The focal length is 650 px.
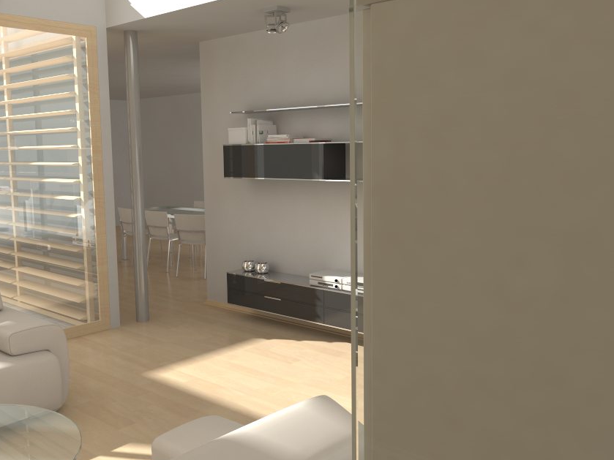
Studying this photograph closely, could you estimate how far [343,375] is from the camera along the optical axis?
4.65 m

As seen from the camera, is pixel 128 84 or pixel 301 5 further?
pixel 128 84

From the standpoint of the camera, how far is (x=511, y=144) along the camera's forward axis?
0.33m

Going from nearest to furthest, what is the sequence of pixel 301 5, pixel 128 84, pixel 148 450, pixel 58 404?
1. pixel 148 450
2. pixel 58 404
3. pixel 301 5
4. pixel 128 84

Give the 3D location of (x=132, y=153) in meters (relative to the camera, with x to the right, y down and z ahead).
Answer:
(-1.60, -0.70, 5.91)

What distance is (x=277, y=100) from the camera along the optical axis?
5.89 metres

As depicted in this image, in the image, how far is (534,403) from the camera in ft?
1.09

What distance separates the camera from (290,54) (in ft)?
18.8

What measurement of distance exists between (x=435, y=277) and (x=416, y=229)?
29 mm

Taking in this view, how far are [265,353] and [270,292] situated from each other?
0.75 m

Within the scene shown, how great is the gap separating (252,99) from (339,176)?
4.29 feet

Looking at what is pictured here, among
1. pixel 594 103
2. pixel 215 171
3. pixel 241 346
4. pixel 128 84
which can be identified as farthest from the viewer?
pixel 215 171

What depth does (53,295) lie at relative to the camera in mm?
5461

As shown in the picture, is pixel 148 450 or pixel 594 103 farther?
pixel 148 450

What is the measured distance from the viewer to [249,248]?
249 inches

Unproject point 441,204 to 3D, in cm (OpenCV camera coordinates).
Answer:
(7, -1, 35)

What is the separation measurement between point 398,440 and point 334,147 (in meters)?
5.00

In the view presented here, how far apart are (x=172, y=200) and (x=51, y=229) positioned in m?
7.86

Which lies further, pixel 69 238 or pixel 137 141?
pixel 137 141

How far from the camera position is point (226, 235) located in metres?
6.54

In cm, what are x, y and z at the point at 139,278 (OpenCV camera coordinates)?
(-157, 45, 606)

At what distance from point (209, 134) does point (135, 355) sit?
2.45 meters

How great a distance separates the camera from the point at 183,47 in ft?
22.3
